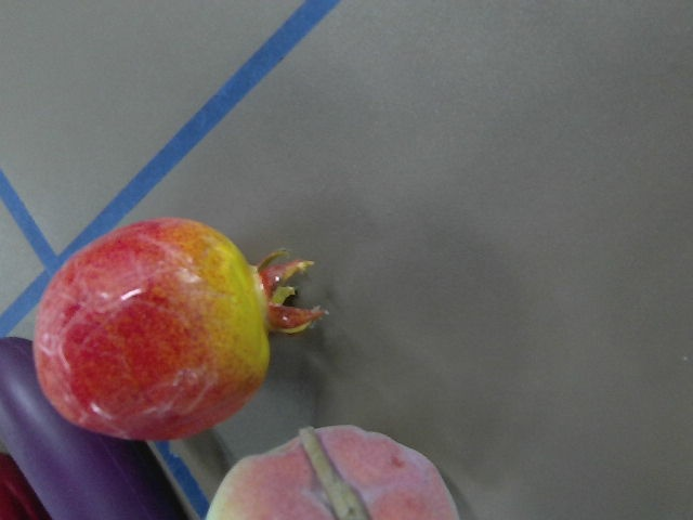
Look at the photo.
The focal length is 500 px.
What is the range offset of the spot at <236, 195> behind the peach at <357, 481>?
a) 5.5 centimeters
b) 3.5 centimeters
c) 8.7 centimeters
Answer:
a) 5.5 centimeters
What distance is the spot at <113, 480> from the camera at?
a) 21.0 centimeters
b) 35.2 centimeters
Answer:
a) 21.0 centimeters
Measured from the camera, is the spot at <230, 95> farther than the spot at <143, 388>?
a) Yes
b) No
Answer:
a) Yes
